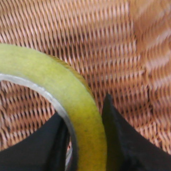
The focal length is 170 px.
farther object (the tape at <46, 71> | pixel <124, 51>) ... pixel <124, 51>
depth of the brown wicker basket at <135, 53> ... 20.6 centimeters
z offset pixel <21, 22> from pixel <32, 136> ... 15.0 centimeters
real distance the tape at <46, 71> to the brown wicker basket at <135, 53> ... 14.9 centimeters
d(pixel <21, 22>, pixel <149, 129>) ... 20.4 centimeters
